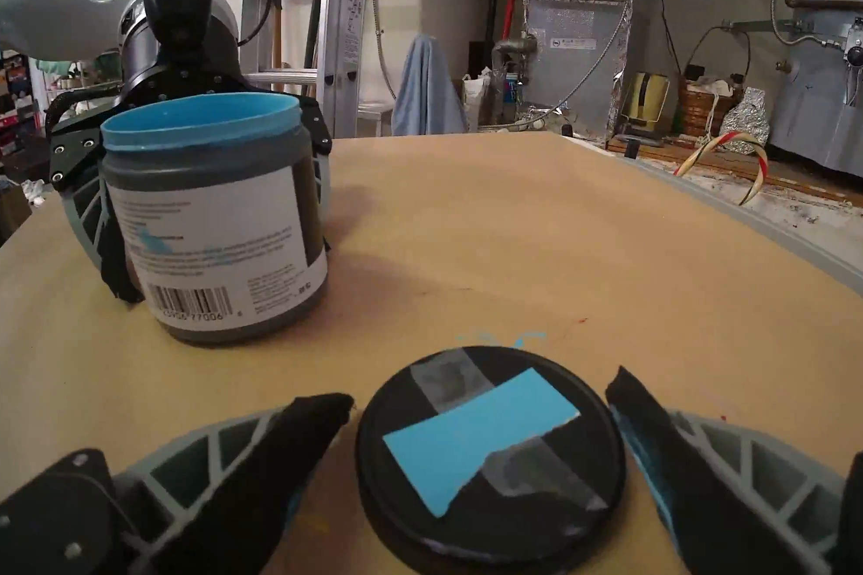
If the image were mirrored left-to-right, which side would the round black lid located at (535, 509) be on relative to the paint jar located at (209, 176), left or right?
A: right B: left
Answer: B
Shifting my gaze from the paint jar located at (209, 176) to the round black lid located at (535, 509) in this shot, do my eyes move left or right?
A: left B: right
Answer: B
